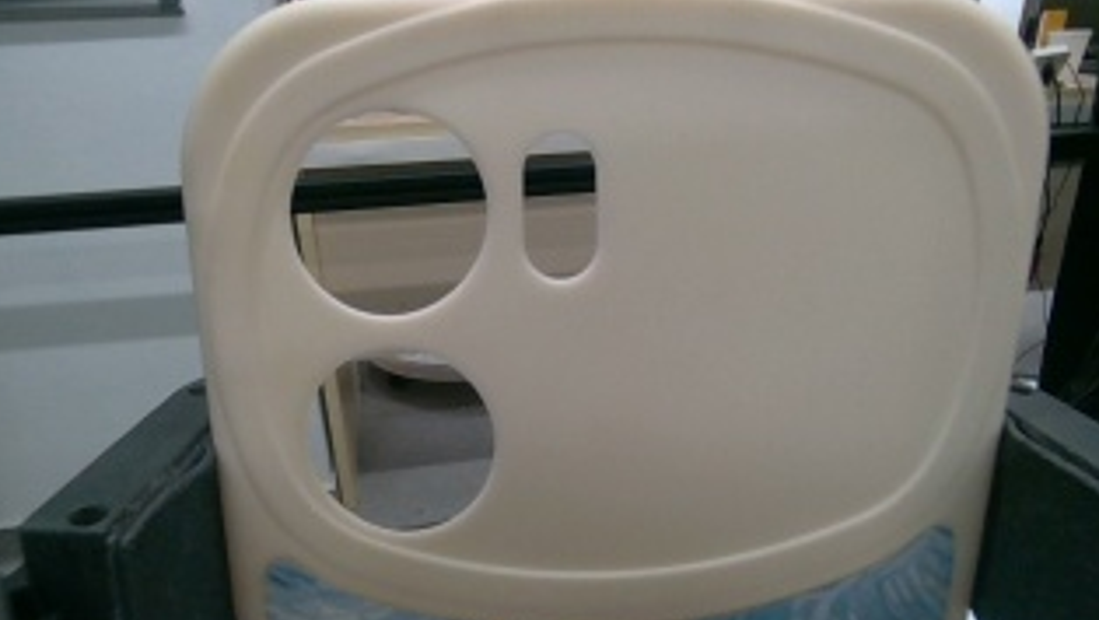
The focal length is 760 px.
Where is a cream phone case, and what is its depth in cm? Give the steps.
Pixel: (617, 373)
Edge pixels: (208, 381), (1006, 381)
Apparent span = 1006 − 208 = 798 px
Actual span ≈ 7.7 cm
Distance = focal length × actual span ÷ apparent span = 760 × 7.7 ÷ 798 = 7.3 cm
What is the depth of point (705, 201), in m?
0.07
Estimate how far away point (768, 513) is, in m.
0.07
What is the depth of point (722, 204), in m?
0.07
